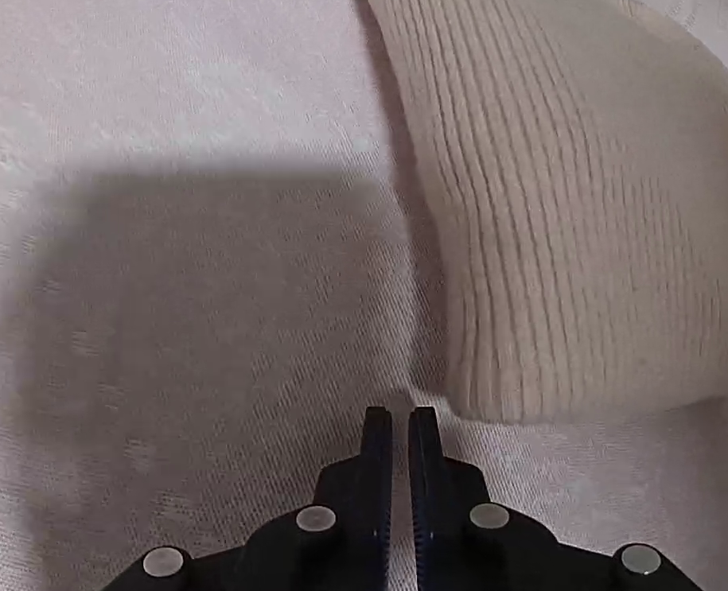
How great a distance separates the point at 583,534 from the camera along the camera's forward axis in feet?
0.43

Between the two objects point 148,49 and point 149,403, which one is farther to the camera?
point 148,49

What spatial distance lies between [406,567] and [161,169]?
0.422 ft

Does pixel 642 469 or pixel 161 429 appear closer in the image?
pixel 161 429

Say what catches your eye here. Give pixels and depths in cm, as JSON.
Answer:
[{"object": "pink bed cover", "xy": [87, 64], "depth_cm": 13.6}, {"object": "cream ribbed knit garment", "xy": [572, 191], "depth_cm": 11.4}]

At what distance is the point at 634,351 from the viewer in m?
0.12

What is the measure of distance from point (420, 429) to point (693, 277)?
3.77 inches

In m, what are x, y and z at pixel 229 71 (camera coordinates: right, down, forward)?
(-0.047, -0.075, 0.150)

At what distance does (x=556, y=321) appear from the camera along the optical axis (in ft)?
0.36

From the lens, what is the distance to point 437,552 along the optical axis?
0.232 ft

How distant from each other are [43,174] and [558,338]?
0.15 m

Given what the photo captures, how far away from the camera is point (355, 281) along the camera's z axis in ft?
0.45

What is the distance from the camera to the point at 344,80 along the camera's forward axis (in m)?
0.17

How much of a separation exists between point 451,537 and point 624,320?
0.247 ft

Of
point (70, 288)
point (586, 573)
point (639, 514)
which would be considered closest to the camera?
point (586, 573)

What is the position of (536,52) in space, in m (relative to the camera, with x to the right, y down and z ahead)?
(0.051, -0.073, 0.127)

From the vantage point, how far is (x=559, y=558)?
6.3cm

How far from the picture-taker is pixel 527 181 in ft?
0.38
